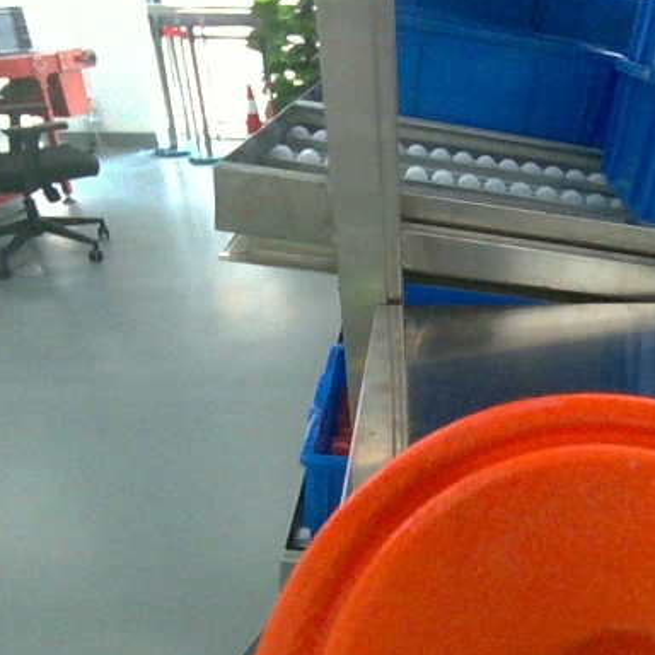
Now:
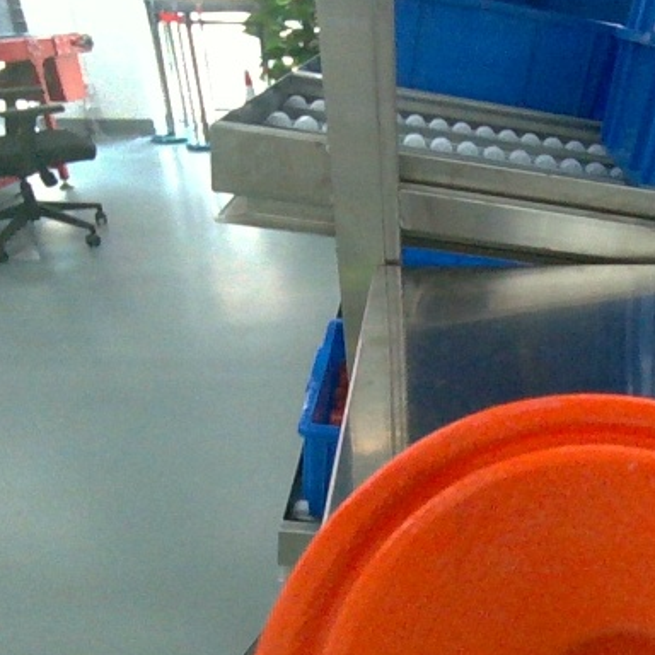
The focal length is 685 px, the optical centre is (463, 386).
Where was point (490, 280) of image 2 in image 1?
[491, 319]
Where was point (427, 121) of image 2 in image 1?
[428, 151]
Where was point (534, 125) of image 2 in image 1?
[535, 153]
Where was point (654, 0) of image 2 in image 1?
[653, 36]
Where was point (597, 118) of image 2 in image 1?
[598, 145]
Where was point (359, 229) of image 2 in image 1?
[360, 269]
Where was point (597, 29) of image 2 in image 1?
[598, 59]
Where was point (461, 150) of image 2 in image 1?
[462, 183]
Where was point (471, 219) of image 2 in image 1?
[472, 258]
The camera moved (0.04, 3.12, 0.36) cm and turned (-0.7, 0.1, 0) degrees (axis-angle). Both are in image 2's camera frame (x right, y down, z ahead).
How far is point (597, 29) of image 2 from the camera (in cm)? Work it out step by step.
Match in image 1: (598, 59)
Lens distortion: small
Without the rotation = (598, 59) rotated by (0.7, -0.1, 0) degrees = (598, 49)
Disparity in y = 49 - 29 = 20 px
Pixels from centre = 49 - 386 = -337 px
Depth = (focal length * move down - pixels from centre * move ahead) / disparity = (685 * 3.12 - (-337) * 0.36) / 20 = (2137.2 - (-121.32)) / 20 = 2258.52 / 20 = 112.9 cm
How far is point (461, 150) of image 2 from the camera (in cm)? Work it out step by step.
Match in image 1: (462, 183)
Lens distortion: small
Without the rotation = (462, 183) rotated by (0.7, -0.1, 0) degrees = (461, 174)
Disparity in y = 174 - 150 = 24 px
Pixels from centre = 174 - 386 = -212 px
Depth = (focal length * move down - pixels from centre * move ahead) / disparity = (685 * 3.12 - (-212) * 0.36) / 24 = (2137.2 - (-76.32)) / 24 = 2213.52 / 24 = 92.2 cm
